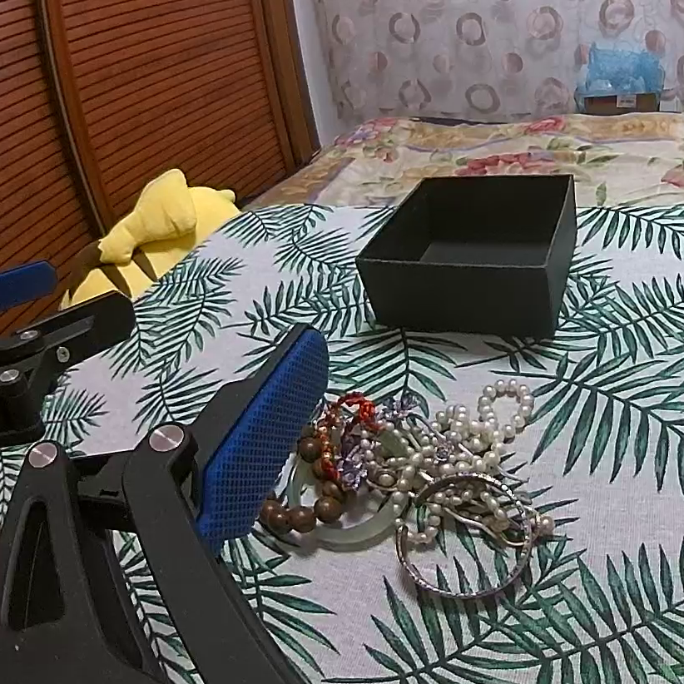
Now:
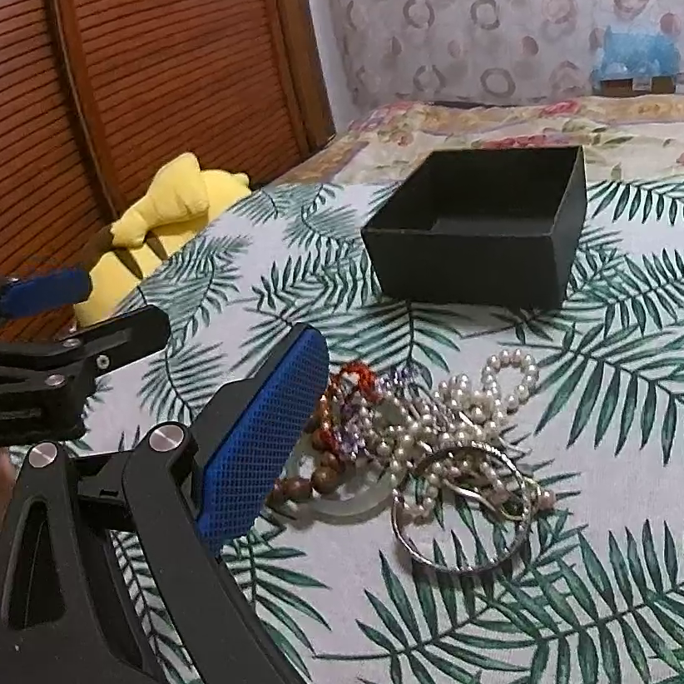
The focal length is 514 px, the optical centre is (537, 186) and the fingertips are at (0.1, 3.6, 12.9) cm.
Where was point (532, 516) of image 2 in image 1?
[532, 542]
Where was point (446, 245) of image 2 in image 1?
[440, 274]
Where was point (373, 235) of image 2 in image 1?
[367, 264]
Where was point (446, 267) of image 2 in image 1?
[440, 296]
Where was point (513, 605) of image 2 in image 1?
[517, 627]
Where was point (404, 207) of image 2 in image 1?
[398, 235]
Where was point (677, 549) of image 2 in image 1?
[672, 571]
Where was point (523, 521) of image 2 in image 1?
[524, 547]
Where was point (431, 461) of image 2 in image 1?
[433, 491]
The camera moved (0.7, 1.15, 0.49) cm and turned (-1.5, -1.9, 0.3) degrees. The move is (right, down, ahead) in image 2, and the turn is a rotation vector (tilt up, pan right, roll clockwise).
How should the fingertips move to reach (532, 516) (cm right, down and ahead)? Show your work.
Match in image 1: (532, 542)
Lens distortion: significant, but it mostly cancels in the depth
Without the rotation = (532, 542) rotated by (1.5, 1.9, -0.3) degrees = (551, 523)
Shift in x = 551 - 532 = 19 px
Pixels from centre = 551 - 537 = 14 px
Depth = (focal length × move right - pixels from centre × move ahead) / shift = (514 × 0.7 - 14 × 0.49) / 19 = (359.8 - 6.86) / 19 = 352.94 / 19 = 18.6 cm
Right of the camera ≈ -0.2 cm
Down from the camera ≈ 14.0 cm
From the fingertips = (right, down, depth) - fingertips = (-0.2, 14.0, 18.6) - (0.1, 3.6, 12.9) = (-0.3, 10.4, 5.7) cm
Would closing now pinch that exact spot? no
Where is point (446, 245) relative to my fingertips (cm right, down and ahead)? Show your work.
Match in image 1: (440, 274)
Lens distortion: too large to triangulate
Estimated depth ≈ 30.6 cm
Right of the camera = (x - centre x) × depth / focal length = (446 - 537) × 30.6 / 514 = -5.4 cm
Down from the camera = (y - centre y) × depth / focal length = (245 - 186) × 30.6 / 514 = 3.5 cm
From the fingertips = (right, down, depth) - fingertips = (-5.4, 3.5, 30.6) - (0.1, 3.6, 12.9) = (-5.5, -0.1, 17.7) cm
Would closing now pinch that exact spot? no
